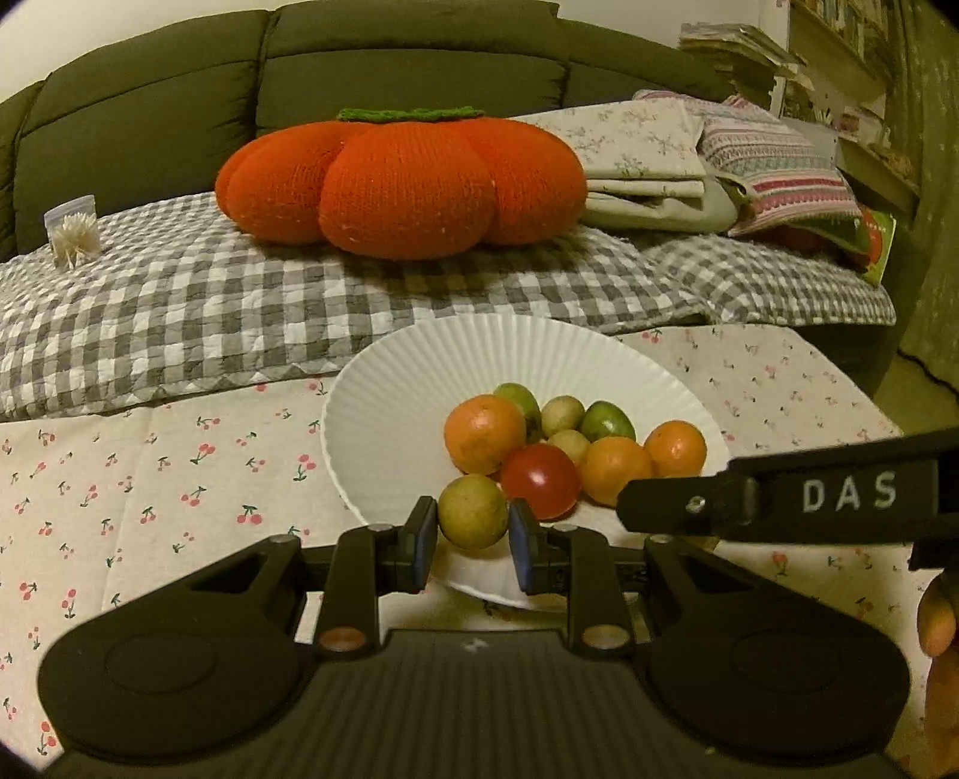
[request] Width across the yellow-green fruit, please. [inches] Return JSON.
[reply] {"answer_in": 1}
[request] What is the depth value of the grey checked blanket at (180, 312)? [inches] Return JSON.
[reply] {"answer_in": 10}
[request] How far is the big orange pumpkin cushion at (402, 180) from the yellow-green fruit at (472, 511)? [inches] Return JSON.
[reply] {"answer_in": 9}
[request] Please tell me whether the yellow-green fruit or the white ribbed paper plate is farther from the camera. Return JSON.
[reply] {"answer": "white ribbed paper plate"}
